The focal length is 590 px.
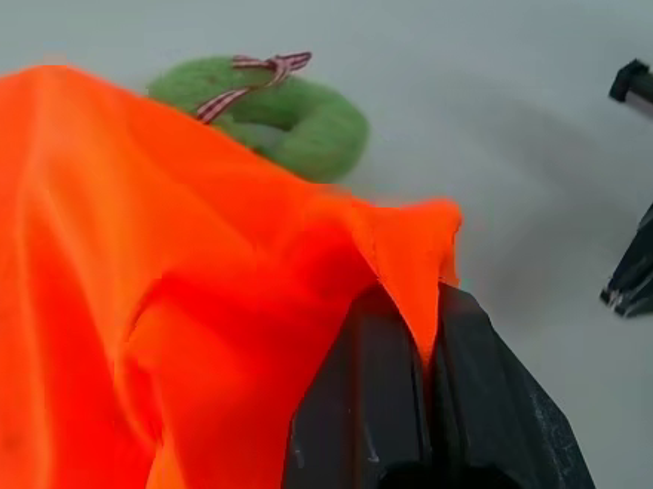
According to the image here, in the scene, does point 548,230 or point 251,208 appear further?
point 548,230

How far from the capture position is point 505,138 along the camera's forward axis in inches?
9.95

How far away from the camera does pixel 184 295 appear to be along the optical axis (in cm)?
9.9

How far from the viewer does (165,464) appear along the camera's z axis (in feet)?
0.300

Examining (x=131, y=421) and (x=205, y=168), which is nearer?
(x=131, y=421)

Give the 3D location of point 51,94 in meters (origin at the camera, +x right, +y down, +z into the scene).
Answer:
(-0.066, -0.036, 0.143)

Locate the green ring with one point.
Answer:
(269, 122)

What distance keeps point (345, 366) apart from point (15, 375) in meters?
0.083

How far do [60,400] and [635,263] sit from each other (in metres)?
0.125

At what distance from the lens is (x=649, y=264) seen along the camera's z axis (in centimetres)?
13.0

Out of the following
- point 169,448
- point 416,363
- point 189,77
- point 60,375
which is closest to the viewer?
point 416,363

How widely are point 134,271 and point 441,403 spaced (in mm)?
60

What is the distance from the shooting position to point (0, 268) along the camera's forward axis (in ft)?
0.437

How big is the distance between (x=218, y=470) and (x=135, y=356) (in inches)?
0.87

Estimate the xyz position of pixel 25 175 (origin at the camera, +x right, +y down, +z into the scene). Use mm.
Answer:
(-68, -16, 136)

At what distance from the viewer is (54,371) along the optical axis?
11.5cm

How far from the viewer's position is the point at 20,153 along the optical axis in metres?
0.142

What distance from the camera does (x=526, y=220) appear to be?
0.736 feet
